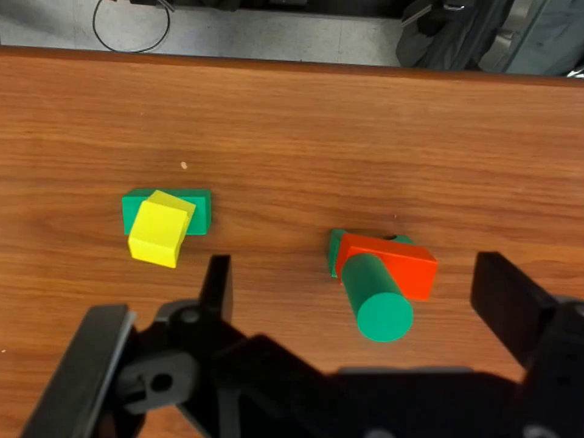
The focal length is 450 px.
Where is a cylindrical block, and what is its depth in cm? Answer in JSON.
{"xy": [381, 306], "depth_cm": 24.1}
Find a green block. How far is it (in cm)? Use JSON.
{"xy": [197, 196], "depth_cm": 32.5}
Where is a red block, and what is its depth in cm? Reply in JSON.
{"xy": [410, 263], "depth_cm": 30.0}
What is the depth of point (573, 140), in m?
0.336
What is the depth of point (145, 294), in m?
0.374
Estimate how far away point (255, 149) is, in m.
0.342
